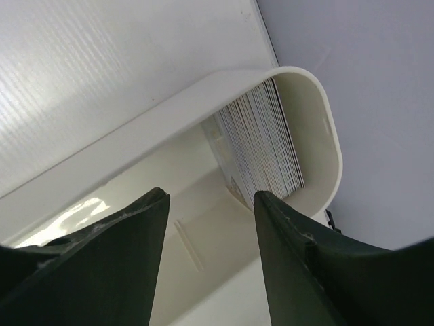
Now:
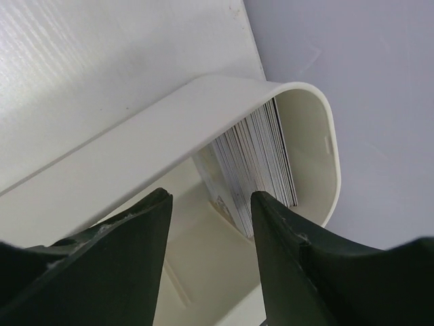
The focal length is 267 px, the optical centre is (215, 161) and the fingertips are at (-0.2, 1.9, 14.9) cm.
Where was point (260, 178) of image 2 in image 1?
[266, 157]
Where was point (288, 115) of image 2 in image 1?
[289, 98]
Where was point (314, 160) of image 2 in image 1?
[316, 141]
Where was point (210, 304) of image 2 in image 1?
[219, 269]
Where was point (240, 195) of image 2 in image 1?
[247, 172]
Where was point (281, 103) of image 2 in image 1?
[281, 87]
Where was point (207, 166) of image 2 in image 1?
[221, 149]
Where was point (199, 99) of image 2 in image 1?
[209, 87]
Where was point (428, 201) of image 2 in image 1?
out of view
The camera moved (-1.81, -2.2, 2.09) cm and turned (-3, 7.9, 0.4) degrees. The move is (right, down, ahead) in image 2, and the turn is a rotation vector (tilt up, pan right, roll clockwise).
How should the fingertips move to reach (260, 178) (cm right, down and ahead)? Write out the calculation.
Match in image 1: (266, 157)
Lens distortion: small
Without the rotation = (266, 157) rotated by (3, -7.9, -0.4) degrees = (229, 143)
Disparity in y = 143 - 178 = -35 px
Pixels from centre = 143 - 161 = -18 px
Depth = (focal length * move down - pixels from centre * move ahead) / disparity = (267 * (-2.2) - (-18) * 2.09) / (-35) = (-587.4 - (-37.62)) / (-35) = -549.78 / (-35) = 15.7 cm
Right of the camera = (x - centre x) * depth / focal length = (260 - 215) * 15.7 / 267 = 2.6 cm
Down from the camera = (y - centre y) * depth / focal length = (178 - 161) * 15.7 / 267 = 1.0 cm
From the fingertips = (right, down, depth) - fingertips = (2.6, 1.0, 15.7) - (-0.2, 1.9, 14.9) = (2.8, -0.9, 0.8) cm
Between the fingers? maybe
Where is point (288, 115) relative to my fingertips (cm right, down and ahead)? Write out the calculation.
Match in image 1: (289, 98)
Lens distortion: small
Without the rotation = (289, 98) rotated by (3, -7.9, -0.4) degrees = (251, 85)
Disparity in x = 251 - 288 = -37 px
Pixels from centre = 251 - 215 = 36 px
Depth = (focal length * move right - pixels from centre * move ahead) / disparity = (267 * (-1.81) - 36 * 2.09) / (-37) = (-483.27 - 75.24) / (-37) = -558.51 / (-37) = 15.1 cm
Right of the camera = (x - centre x) * depth / focal length = (288 - 215) * 15.1 / 267 = 4.1 cm
Down from the camera = (y - centre y) * depth / focal length = (115 - 161) * 15.1 / 267 = -2.6 cm
From the fingertips = (right, down, depth) - fingertips = (4.1, -2.6, 15.1) - (-0.2, 1.9, 14.9) = (4.3, -4.5, 0.2) cm
Between the fingers? no
